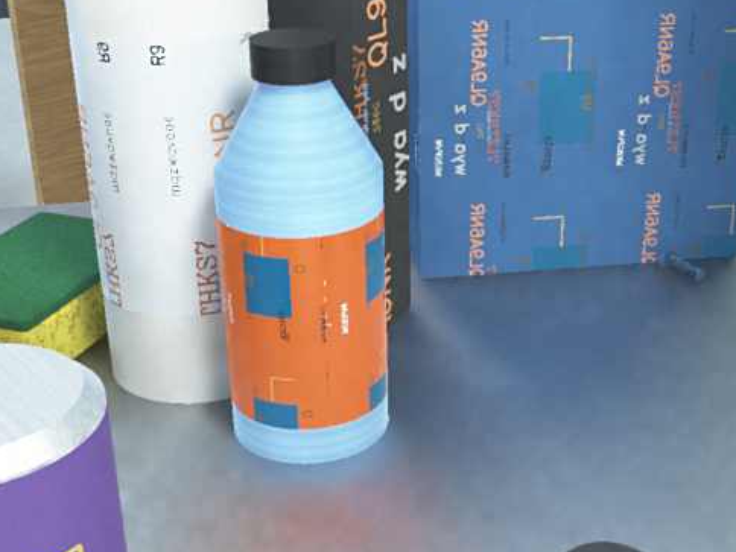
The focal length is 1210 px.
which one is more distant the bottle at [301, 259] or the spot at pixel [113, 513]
The bottle at [301, 259]
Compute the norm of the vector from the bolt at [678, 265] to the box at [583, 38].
0.126 meters
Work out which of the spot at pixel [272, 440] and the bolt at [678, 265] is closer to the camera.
The spot at pixel [272, 440]
